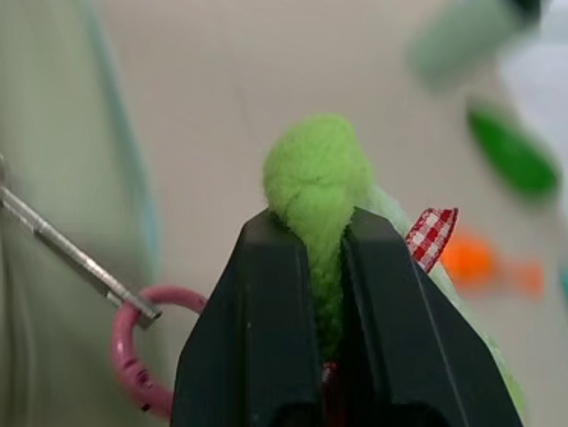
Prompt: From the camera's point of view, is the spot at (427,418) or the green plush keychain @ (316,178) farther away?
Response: It's the green plush keychain @ (316,178).

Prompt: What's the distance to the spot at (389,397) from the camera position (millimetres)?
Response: Maybe 63 mm.

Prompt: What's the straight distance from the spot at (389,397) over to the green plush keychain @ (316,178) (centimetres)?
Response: Close to 3.2 cm.

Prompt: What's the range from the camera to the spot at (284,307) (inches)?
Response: 2.7 in.

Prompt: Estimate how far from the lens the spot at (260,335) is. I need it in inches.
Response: Its depth is about 2.6 in.

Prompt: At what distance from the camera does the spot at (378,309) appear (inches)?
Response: Maybe 2.7 in.

